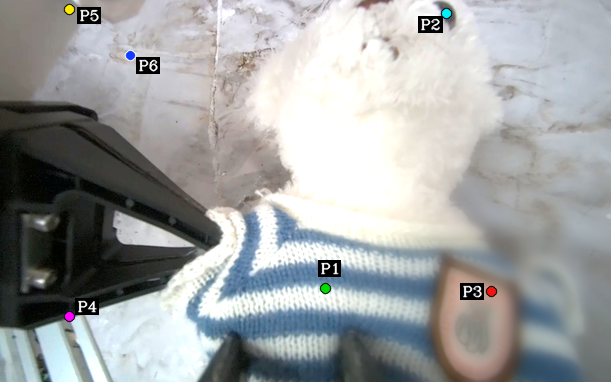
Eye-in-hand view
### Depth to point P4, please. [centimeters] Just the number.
8.8

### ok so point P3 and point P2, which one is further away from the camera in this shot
point P2

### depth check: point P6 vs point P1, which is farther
point P6

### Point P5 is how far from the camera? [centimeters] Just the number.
8.2

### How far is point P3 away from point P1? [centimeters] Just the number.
5.4

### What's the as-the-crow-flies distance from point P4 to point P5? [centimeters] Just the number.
10.1

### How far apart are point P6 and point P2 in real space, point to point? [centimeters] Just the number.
33.8

